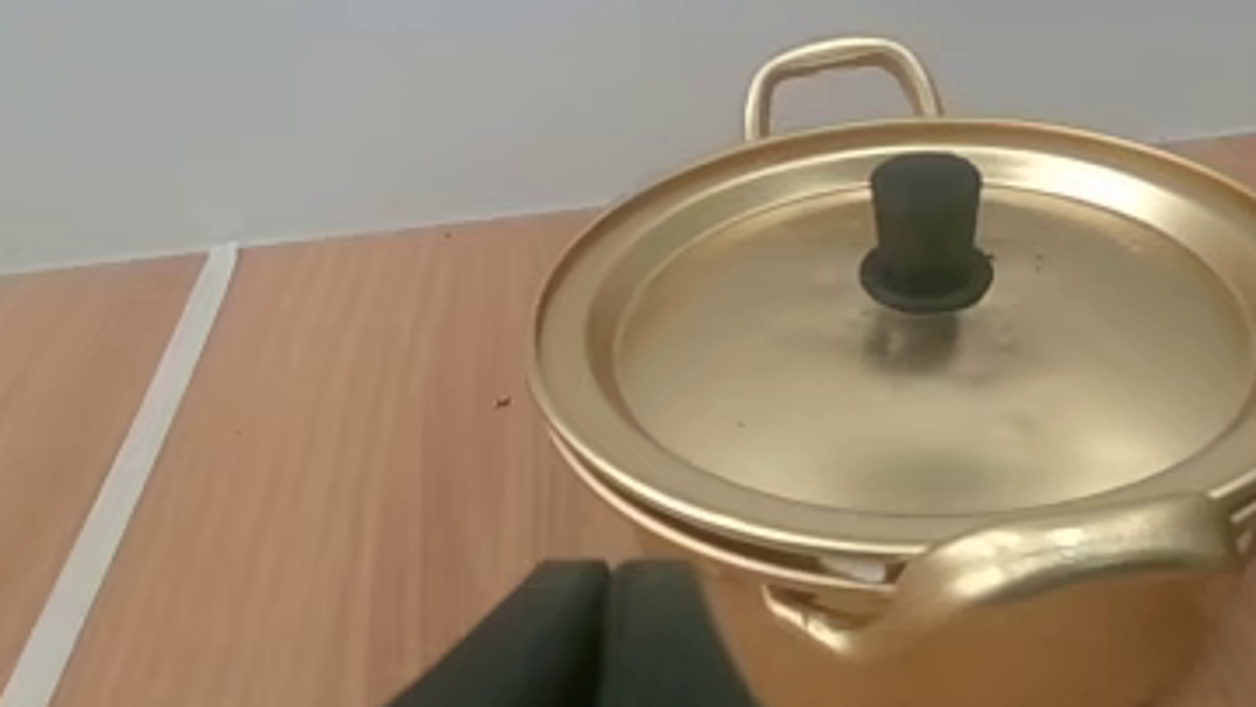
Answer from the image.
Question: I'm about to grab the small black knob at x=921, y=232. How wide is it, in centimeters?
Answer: 2 centimeters

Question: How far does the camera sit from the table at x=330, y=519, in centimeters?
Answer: 36 centimeters

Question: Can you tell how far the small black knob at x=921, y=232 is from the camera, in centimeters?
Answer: 27 centimeters

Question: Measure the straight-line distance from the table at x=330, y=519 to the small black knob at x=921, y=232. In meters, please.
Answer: 0.18 meters

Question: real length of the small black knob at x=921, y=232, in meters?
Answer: 0.03 meters

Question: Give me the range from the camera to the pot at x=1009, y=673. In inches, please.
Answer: 10 inches

